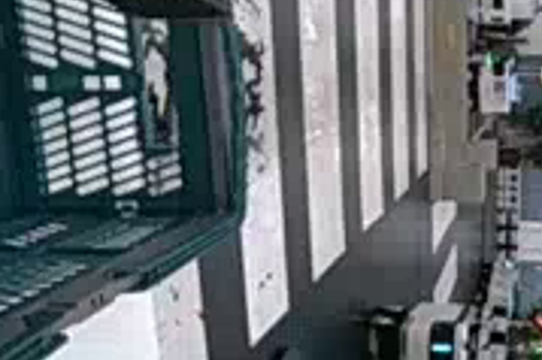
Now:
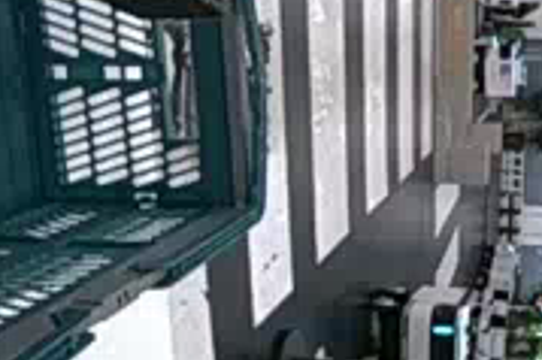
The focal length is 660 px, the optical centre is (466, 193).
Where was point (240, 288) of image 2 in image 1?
[236, 309]
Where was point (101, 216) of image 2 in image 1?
[82, 225]
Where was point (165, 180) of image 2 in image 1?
[146, 188]
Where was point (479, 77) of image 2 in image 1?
[474, 94]
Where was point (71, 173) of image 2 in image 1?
[51, 184]
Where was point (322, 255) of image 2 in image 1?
[318, 274]
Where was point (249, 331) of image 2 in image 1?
[246, 350]
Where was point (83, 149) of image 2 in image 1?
[63, 160]
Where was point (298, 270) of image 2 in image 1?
[293, 289]
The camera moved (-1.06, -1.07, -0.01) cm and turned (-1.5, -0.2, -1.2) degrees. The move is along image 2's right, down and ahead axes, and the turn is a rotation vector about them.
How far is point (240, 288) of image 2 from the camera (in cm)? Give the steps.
Same point in image 1: (236, 309)
Lens distortion: small
With the camera's turn undone = (236, 309) rotated by (1.5, 0.2, 1.2) degrees = (237, 286)
Shift in x = 237 - 240 = -3 px, too small to triangulate
Depth by eye ≈ 243.3 cm
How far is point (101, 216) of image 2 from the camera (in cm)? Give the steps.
Same point in image 1: (82, 225)
Lens distortion: small
With the camera's turn undone = (82, 225) rotated by (1.5, 0.2, 1.2) degrees = (85, 200)
Shift in x = 85 - 101 = -16 px
Pixels from centre = 85 - 466 = -381 px
Depth = (focal length · move right - pixels from centre · move ahead) / shift = (660 · (-1.06) - (-381) · (-0.01)) / (-16) = (-699.6 - 3.81) / (-16) = -703.41 / (-16) = 44.0 cm
